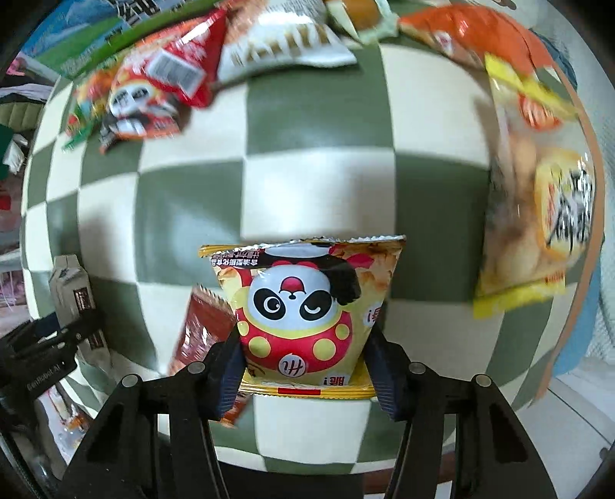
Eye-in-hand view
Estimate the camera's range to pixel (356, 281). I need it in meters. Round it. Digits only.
0.08
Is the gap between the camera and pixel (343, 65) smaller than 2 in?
no
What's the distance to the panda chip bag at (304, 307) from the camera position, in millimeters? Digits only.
80
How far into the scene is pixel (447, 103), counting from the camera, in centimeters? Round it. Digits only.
9
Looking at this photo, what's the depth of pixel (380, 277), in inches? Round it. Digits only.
3
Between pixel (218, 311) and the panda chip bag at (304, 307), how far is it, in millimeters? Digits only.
69
